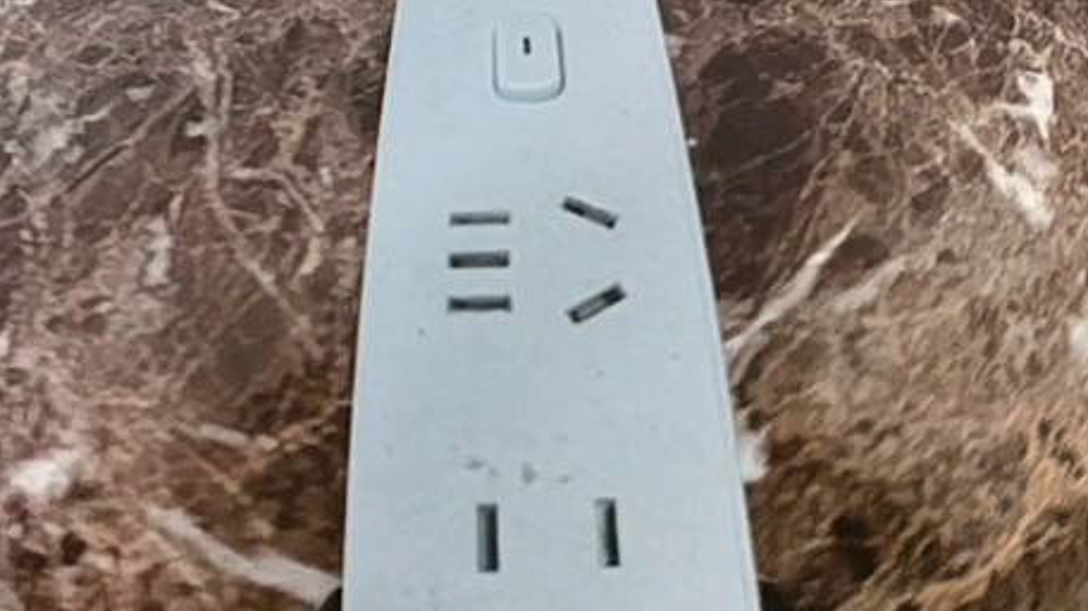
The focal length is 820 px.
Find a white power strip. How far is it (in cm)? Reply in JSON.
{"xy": [554, 590], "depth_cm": 7.8}
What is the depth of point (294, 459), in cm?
11.7
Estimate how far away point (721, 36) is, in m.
0.168
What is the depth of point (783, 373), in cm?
12.1
